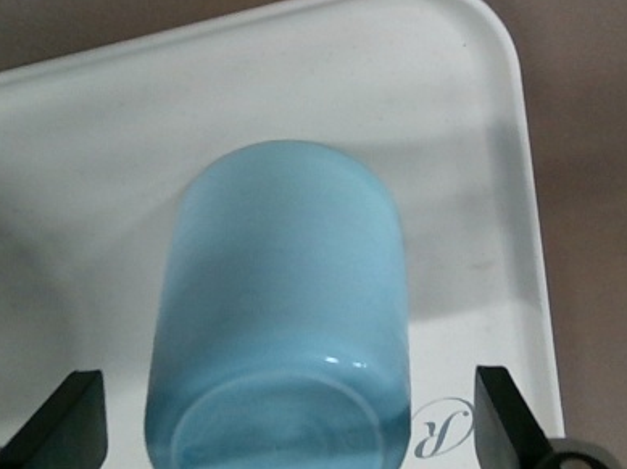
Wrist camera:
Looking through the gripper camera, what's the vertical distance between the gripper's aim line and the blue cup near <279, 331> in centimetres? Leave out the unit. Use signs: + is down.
-2.9
